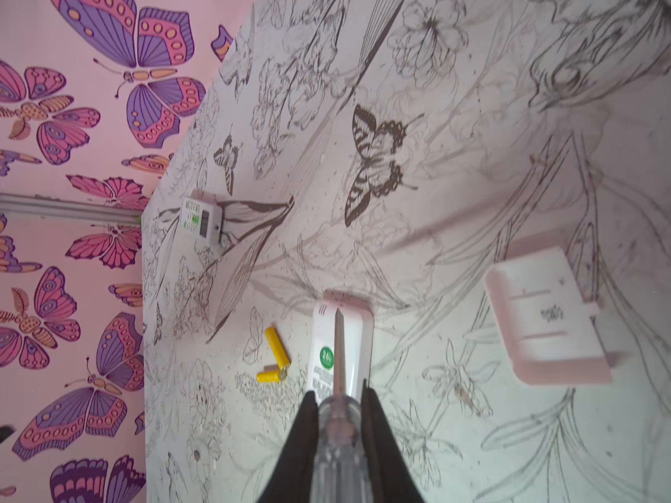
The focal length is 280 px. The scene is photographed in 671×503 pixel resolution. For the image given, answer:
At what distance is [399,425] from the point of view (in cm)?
19.0

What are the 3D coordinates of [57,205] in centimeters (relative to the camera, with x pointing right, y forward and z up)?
(-69.1, 70.8, 10.8)

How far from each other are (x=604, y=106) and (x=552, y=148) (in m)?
0.02

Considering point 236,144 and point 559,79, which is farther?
point 236,144

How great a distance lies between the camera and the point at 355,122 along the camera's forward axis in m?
0.23

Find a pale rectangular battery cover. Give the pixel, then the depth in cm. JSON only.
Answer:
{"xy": [546, 317], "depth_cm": 13.4}

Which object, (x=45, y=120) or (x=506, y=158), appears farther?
(x=45, y=120)

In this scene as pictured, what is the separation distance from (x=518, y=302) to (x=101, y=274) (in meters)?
0.93

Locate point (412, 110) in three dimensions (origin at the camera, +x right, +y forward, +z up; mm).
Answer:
(52, 191, 90)

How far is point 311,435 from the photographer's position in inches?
2.90

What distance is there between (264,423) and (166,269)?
0.42 m

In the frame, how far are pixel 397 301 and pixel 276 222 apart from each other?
165mm

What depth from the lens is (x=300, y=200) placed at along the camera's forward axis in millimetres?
276

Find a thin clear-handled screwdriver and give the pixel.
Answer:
(337,435)

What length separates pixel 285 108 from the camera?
301mm

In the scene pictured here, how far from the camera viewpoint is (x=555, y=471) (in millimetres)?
131

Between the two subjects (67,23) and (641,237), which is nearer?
(641,237)

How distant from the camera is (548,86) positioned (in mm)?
137

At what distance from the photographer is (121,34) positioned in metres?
0.41
